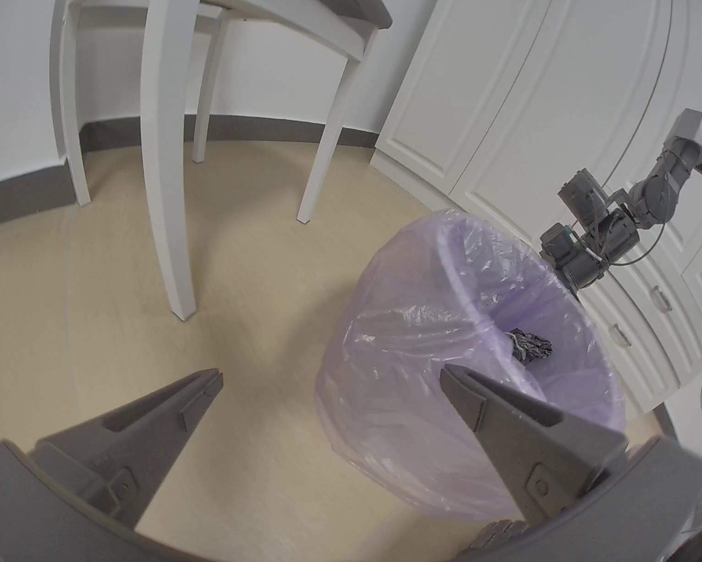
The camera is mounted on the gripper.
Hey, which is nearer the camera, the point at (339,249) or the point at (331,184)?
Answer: Of the point at (339,249) and the point at (331,184), the lower depth value goes to the point at (339,249).
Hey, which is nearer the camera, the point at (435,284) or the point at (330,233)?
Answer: Of the point at (435,284) and the point at (330,233), the lower depth value goes to the point at (435,284).
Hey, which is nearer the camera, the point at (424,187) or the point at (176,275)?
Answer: Of the point at (424,187) and the point at (176,275), the lower depth value goes to the point at (176,275).
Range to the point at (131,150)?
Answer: Measured from the camera, the point at (131,150) is 44.2 centimetres away.
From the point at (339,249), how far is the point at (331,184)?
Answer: The distance from the point at (339,249) to the point at (331,184) is 31.7 centimetres.
